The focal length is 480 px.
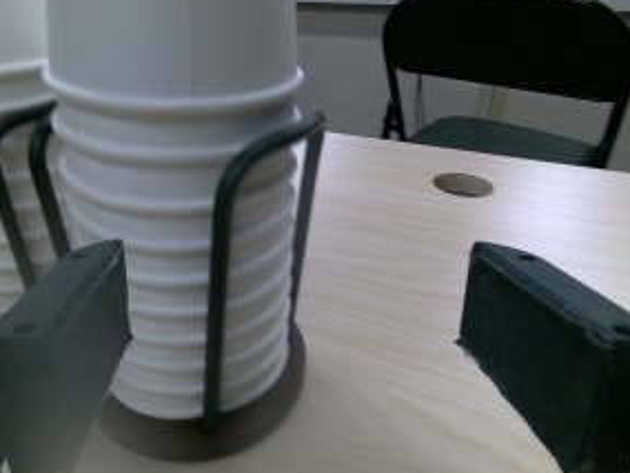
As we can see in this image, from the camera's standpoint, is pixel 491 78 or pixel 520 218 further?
pixel 491 78

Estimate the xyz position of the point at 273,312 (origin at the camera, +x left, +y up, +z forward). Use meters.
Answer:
(0.017, -0.030, 0.192)

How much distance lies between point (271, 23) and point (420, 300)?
197 mm

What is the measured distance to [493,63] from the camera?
0.958 m

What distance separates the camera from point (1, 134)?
171mm

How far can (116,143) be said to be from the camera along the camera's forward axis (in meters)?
0.135

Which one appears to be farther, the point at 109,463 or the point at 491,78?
the point at 491,78

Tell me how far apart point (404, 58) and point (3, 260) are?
978 millimetres

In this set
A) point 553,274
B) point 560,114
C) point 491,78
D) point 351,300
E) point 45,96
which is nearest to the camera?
point 553,274

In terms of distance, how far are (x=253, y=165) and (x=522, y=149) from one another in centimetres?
113.0

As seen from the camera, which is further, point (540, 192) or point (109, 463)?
point (540, 192)

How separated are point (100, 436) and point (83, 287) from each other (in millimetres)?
154

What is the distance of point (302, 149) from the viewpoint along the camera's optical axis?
0.487 meters

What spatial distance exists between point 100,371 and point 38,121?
143 mm

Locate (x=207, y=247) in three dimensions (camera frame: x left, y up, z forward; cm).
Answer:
(3.5, -0.4, 15.2)

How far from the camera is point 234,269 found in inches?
6.53

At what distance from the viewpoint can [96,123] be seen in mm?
135

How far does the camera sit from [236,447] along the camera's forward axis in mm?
194

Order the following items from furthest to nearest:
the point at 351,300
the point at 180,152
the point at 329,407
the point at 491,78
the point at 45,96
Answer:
the point at 491,78 > the point at 351,300 > the point at 329,407 > the point at 45,96 > the point at 180,152

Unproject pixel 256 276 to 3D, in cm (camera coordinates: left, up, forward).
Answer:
(2.2, -1.5, 17.5)

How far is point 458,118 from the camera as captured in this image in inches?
52.60

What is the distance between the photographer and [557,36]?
868mm

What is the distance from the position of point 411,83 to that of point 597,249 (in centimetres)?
127.7
